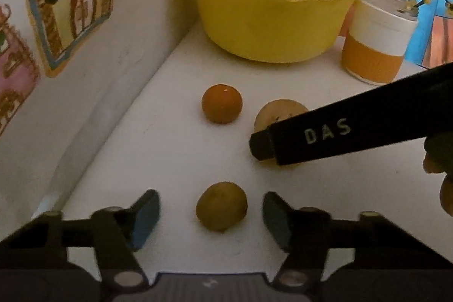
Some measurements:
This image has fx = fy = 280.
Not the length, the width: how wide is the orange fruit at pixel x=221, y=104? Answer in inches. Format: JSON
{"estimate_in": 1.3}
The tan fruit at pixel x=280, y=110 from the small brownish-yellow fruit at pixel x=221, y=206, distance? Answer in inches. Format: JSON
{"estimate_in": 3.1}
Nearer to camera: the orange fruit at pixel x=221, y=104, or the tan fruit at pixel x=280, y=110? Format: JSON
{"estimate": "tan fruit"}
